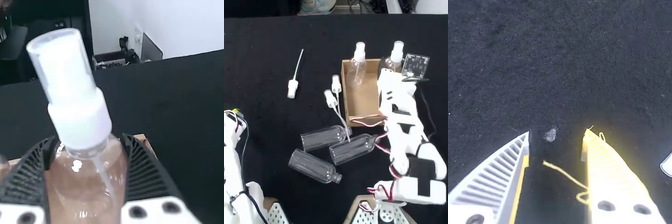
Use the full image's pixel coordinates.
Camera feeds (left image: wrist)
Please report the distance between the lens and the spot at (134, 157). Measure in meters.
0.109 meters
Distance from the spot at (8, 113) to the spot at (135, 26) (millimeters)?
1308 millimeters
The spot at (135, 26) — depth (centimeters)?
142.0 centimeters
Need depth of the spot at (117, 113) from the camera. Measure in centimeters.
27.3 centimeters
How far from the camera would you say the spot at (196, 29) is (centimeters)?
77.1 centimeters
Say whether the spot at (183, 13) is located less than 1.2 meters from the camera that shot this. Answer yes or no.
Yes
